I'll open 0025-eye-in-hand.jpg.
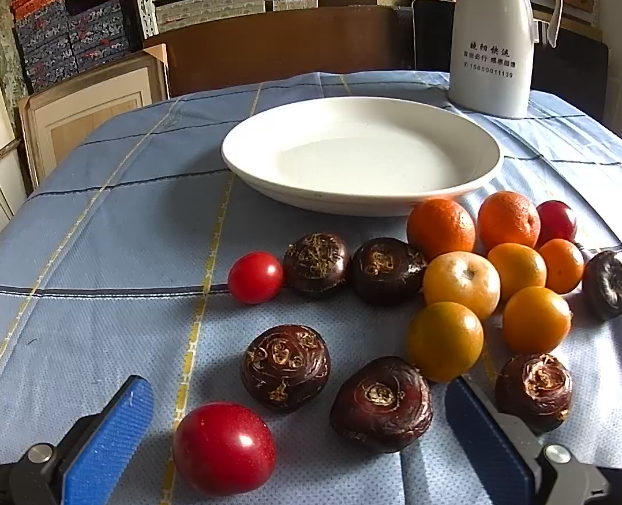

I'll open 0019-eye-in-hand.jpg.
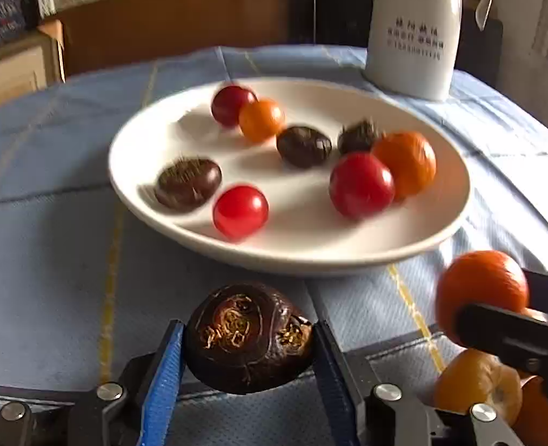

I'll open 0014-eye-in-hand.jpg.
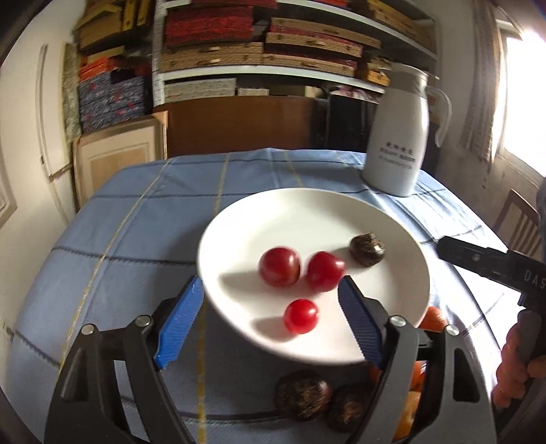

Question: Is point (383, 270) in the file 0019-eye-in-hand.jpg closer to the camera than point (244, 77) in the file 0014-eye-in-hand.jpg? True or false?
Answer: true

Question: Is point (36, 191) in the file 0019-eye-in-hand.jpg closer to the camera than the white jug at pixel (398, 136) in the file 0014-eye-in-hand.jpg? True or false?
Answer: true

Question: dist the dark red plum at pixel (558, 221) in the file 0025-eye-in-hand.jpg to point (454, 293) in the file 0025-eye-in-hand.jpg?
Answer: 12.4 centimetres

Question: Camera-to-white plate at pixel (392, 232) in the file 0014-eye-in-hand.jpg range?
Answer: 25.1 centimetres

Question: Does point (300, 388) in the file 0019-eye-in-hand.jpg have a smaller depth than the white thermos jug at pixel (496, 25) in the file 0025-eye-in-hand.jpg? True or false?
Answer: true

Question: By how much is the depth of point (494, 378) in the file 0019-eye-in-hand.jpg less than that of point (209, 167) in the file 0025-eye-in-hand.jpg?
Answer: 26.0 centimetres

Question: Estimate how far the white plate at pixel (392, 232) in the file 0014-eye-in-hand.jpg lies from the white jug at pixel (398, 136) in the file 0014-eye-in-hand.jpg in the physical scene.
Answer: 23.2 centimetres

